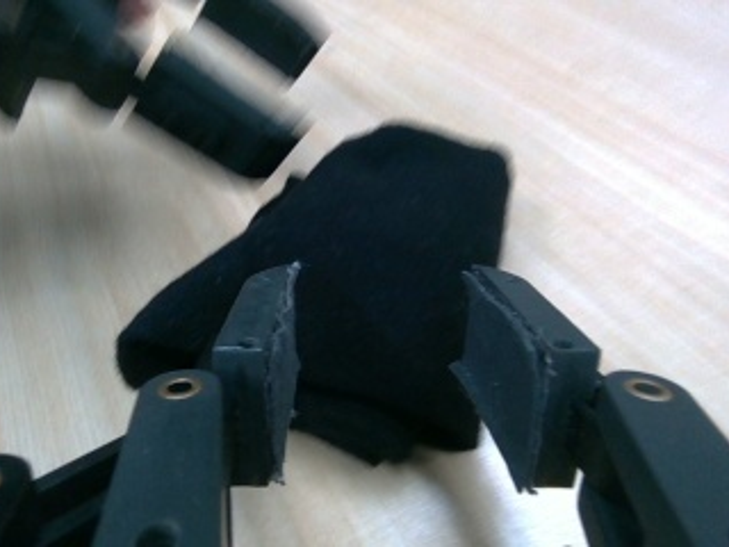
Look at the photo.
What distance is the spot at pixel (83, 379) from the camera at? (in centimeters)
15.3 centimeters
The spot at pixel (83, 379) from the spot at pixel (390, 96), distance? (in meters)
0.172 meters
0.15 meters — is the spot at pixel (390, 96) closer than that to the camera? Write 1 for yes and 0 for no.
0
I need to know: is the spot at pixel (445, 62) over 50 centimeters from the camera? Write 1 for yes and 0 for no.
0
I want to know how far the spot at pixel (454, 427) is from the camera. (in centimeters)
12.4 centimeters
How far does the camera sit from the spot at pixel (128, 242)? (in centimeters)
18.9 centimeters
